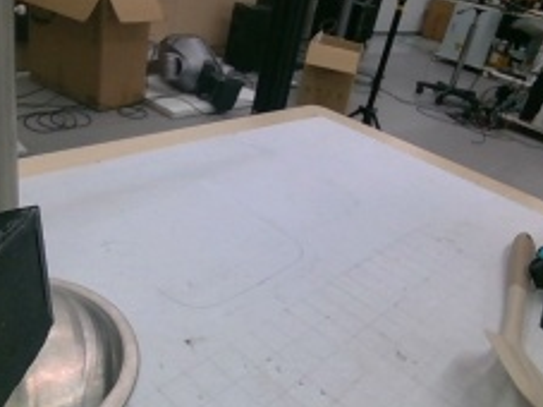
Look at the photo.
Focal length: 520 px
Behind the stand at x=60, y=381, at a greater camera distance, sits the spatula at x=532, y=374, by 7.3 centimeters.
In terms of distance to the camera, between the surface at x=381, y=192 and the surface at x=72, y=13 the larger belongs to the surface at x=72, y=13.
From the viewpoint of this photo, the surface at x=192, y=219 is 46.8 centimeters away.
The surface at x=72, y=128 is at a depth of 205.8 centimeters.
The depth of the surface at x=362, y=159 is 69.3 centimeters.
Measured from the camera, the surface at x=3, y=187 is 23.1 centimeters away.
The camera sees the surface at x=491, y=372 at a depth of 37.2 centimeters.
